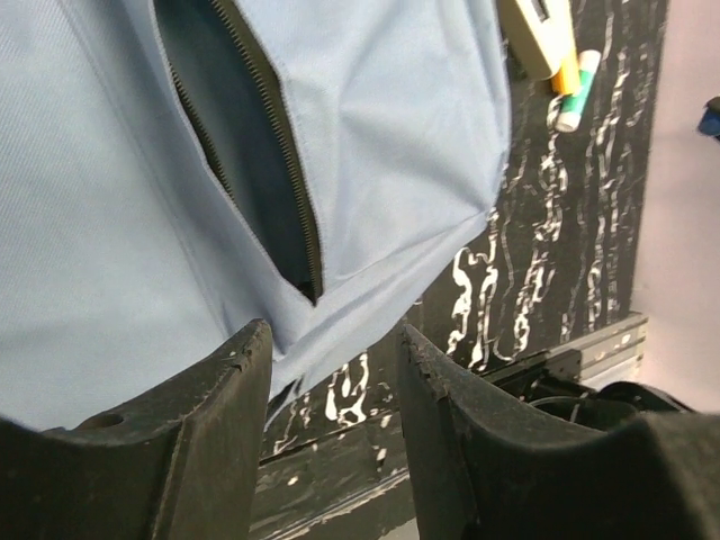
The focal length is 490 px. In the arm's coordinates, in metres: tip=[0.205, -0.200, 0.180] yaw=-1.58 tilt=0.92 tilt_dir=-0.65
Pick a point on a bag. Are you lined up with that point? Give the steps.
Bag: at (170, 169)
Going straight down, the gripper lands at: (195, 279)
Gap right in the image ≈ -0.012 m
Gap up in the image ≈ 0.052 m
Image right, in the arm's axes = (cos(yaw), sin(yaw)) = (cos(-1.58), sin(-1.58)) = (-0.009, -1.000)
Image up, in the arm's axes = (-sin(yaw), cos(yaw)) = (1.000, -0.009)
Move = gap right × image right + gap up × image up = -0.012 × (-0.009, -1.000) + 0.052 × (1.000, -0.009) = (0.052, 0.012) m
Goal = tip + move = (0.205, -0.200) + (0.052, 0.012) = (0.257, -0.188) m
Distance to move = √(0.052² + 0.012²) = 0.053 m
Lined up (within 0.02 m)? 0.053 ≥ 0.02, so no
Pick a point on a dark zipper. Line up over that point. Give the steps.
Dark zipper: at (257, 62)
Going straight down, the gripper lands at: (195, 279)
Gap right in the image ≈ 0.002 m
Gap up in the image ≈ 0.088 m
Image right, in the arm's axes = (cos(yaw), sin(yaw)) = (cos(-1.58), sin(-1.58)) = (-0.009, -1.000)
Image up, in the arm's axes = (-sin(yaw), cos(yaw)) = (1.000, -0.009)
Move = gap right × image right + gap up × image up = 0.002 × (-0.009, -1.000) + 0.088 × (1.000, -0.009) = (0.088, -0.003) m
Goal = tip + move = (0.205, -0.200) + (0.088, -0.003) = (0.293, -0.203) m
Distance to move = √(0.088² + (-0.003)²) = 0.088 m
Lined up before moving (within 0.02 m)? 0.088 ≥ 0.02, so no
